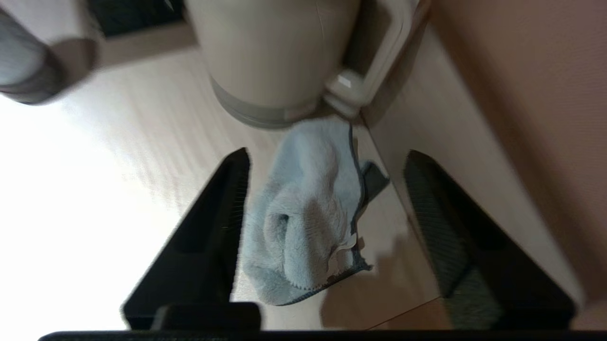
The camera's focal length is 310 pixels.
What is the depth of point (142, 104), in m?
0.36
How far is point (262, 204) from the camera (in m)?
0.30
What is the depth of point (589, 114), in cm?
15.3
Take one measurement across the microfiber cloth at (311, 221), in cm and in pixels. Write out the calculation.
True span ≈ 18.6 cm
Edge pixels: (295, 302), (332, 118)
Span in pixels = √((332 - 295)² + (302 - 118)²) = 188 px
